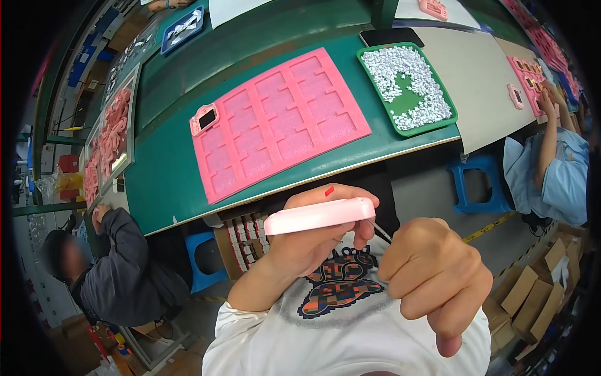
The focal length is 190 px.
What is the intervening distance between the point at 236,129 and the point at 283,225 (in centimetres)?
32.5

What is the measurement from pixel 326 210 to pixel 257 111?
32.4 centimetres

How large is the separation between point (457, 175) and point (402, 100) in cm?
87.2

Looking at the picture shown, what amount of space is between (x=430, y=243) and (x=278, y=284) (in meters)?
0.20

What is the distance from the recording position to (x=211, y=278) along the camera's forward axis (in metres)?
0.93

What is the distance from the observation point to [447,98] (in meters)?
0.29

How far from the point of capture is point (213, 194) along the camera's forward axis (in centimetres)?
39.0

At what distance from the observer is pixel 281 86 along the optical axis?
1.174ft

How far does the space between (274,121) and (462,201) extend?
1125 millimetres

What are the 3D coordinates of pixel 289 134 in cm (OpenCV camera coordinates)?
(-3.5, -11.8, 36.2)

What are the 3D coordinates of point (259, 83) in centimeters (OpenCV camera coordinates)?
(-10.8, -24.8, 36.8)

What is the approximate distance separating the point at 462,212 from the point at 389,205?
0.82 m

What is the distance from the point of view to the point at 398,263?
0.389 ft

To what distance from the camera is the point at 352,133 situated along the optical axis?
0.34 metres

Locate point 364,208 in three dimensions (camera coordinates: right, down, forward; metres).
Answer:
(0.040, 0.009, 0.130)

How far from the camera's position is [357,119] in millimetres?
337

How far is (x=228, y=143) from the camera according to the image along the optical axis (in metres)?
0.38

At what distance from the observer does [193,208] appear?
1.413 feet
